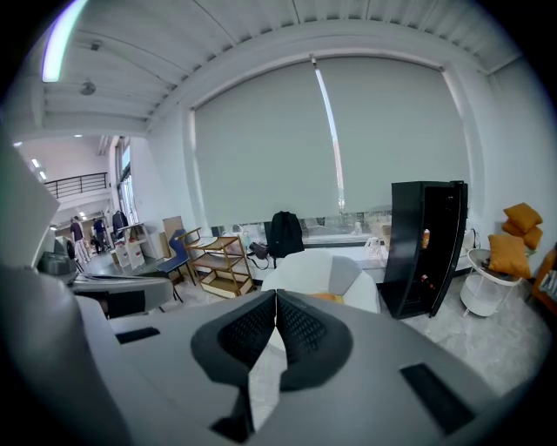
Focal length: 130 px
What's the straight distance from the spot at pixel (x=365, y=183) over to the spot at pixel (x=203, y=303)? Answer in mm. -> Around 2120 mm
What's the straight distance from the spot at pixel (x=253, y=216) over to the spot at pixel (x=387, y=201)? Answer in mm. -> Around 1426 mm
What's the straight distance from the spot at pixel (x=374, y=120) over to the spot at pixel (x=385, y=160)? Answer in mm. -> Around 404 mm
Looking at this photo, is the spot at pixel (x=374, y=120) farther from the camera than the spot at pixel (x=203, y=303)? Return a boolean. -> False
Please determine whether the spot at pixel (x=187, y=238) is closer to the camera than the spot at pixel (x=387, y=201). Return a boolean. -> False
